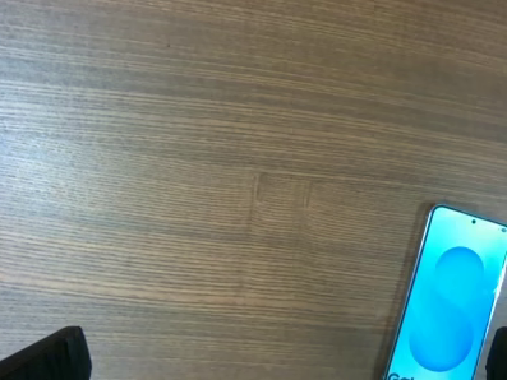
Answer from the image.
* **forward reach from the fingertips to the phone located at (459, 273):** 18 centimeters
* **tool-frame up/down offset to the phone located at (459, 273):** 11 centimeters down
